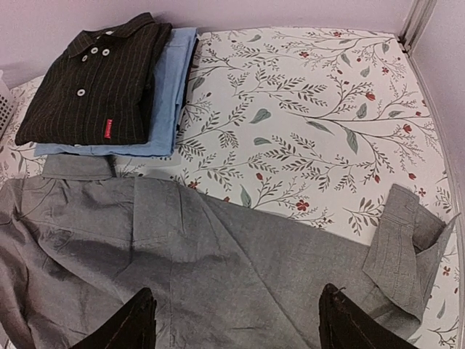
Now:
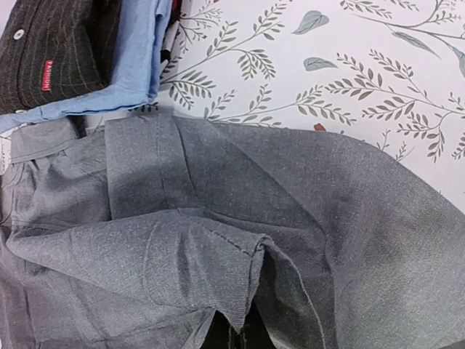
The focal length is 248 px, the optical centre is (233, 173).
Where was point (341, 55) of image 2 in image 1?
[274, 136]
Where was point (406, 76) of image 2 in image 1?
[310, 147]
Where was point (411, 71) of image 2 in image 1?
[314, 144]
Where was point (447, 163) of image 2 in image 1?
[331, 192]
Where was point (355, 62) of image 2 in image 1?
[282, 140]
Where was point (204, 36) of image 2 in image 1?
[200, 119]
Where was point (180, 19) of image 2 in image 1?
[186, 104]
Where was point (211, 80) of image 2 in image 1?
[203, 146]
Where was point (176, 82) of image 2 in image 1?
[183, 145]
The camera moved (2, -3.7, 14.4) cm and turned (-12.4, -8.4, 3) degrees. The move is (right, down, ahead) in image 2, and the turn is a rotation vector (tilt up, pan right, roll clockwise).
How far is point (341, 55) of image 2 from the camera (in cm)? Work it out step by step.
Match in image 1: (274, 136)
Lens distortion: too large to triangulate
Depth ≈ 14.7 cm
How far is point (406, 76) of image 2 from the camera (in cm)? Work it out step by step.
Match in image 1: (310, 147)
Lens distortion: too large to triangulate
Depth ≈ 13.2 cm
